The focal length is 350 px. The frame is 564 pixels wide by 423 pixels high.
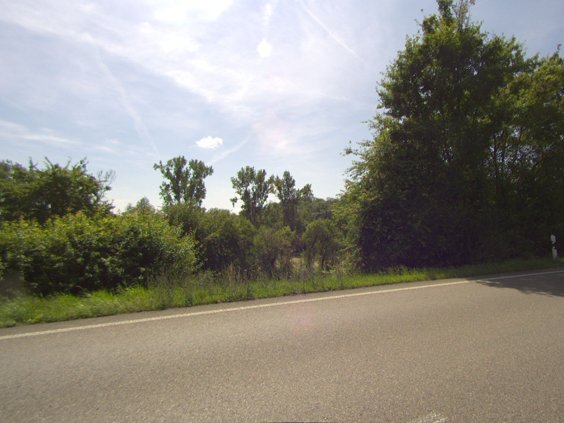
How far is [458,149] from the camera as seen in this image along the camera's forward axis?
39.7 feet

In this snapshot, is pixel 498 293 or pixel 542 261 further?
pixel 542 261

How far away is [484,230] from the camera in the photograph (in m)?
12.6

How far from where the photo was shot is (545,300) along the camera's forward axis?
597 cm

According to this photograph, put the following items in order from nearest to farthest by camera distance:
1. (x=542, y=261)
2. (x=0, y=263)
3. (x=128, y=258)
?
(x=0, y=263) < (x=128, y=258) < (x=542, y=261)

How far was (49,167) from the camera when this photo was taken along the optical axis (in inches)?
909

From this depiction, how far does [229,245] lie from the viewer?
3151cm

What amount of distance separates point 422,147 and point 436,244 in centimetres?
464

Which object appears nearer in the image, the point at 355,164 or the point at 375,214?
the point at 375,214

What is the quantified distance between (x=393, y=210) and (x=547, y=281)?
4.93m

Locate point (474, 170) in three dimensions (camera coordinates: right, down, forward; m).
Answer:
(7.43, -1.51, 12.98)

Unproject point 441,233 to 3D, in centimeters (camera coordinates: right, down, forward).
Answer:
(534, 71, 1134)

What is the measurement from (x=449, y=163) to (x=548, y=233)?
600cm

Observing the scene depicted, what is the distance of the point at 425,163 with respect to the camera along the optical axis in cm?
1235

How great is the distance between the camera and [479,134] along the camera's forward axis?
44.5 feet

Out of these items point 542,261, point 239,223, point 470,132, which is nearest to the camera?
point 542,261

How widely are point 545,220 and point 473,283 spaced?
10.3m

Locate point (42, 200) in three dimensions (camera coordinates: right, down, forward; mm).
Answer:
(-15309, -668, 23081)

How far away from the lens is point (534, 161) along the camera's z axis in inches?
612

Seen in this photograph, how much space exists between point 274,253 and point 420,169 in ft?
67.9

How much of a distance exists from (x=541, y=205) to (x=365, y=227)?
9559 millimetres

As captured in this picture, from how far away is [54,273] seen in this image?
6904 mm

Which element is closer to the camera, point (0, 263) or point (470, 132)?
point (0, 263)
